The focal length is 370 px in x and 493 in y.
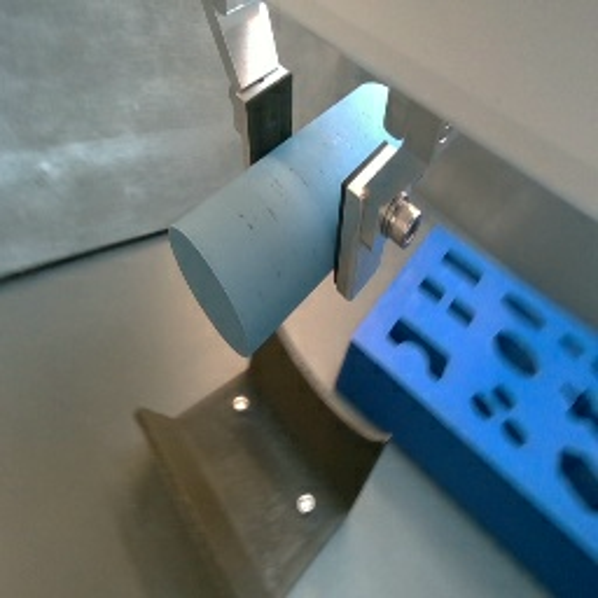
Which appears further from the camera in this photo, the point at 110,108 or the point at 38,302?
the point at 110,108

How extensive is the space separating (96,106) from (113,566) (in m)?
0.319

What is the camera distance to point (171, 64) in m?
0.420

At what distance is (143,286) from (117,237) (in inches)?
2.10

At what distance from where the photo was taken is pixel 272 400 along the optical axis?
29.7cm

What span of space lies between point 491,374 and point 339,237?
0.863 ft

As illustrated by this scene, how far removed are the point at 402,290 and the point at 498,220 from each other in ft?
0.910

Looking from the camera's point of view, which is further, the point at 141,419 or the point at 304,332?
the point at 304,332

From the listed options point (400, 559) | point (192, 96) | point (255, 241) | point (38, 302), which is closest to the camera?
point (255, 241)

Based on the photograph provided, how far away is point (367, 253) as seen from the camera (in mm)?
122

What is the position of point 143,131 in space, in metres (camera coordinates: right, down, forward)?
(-0.161, -0.136, 0.393)

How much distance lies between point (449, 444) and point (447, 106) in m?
0.252

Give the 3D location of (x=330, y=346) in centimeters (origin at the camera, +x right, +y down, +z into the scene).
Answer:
(3.8, 3.6, 36.5)

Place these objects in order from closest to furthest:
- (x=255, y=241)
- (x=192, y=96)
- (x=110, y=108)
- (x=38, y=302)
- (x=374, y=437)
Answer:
(x=255, y=241), (x=374, y=437), (x=38, y=302), (x=110, y=108), (x=192, y=96)

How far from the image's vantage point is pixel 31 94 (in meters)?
0.333

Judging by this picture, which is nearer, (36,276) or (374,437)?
(374,437)

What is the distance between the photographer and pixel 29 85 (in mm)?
333

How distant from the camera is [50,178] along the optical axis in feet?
1.103

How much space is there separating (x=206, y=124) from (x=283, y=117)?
1.094 ft

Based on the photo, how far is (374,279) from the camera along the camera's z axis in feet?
1.476

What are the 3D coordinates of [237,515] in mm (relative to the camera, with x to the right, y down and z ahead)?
(-37, 108, 242)

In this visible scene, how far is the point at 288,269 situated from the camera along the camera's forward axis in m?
0.119

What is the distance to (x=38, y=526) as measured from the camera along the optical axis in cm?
21.7
